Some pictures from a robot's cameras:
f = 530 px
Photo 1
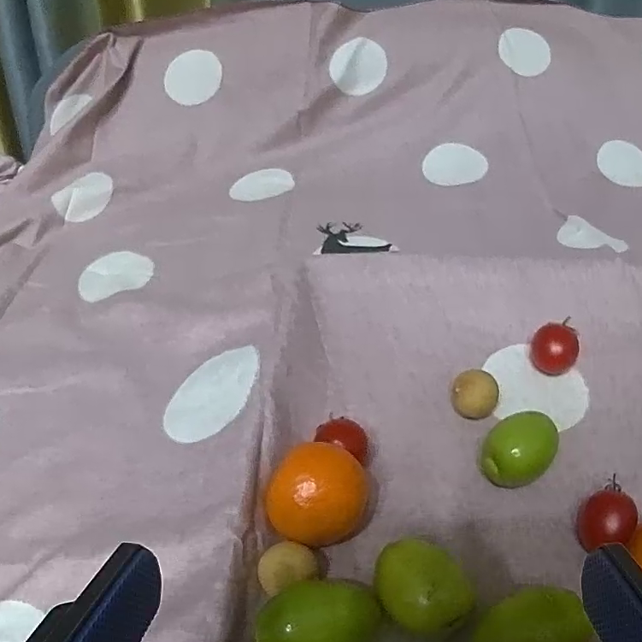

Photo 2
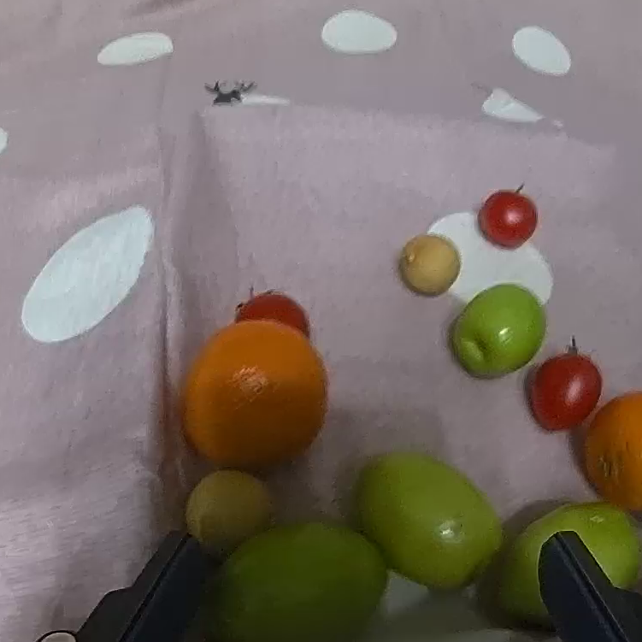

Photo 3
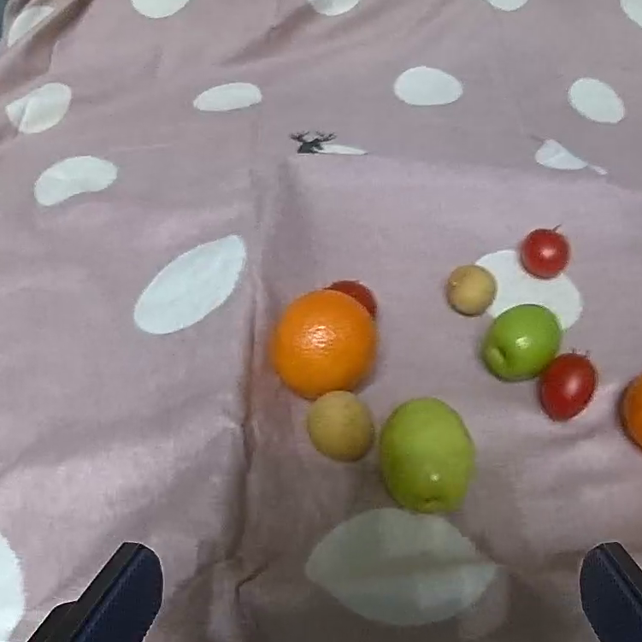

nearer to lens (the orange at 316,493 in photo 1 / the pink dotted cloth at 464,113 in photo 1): the orange
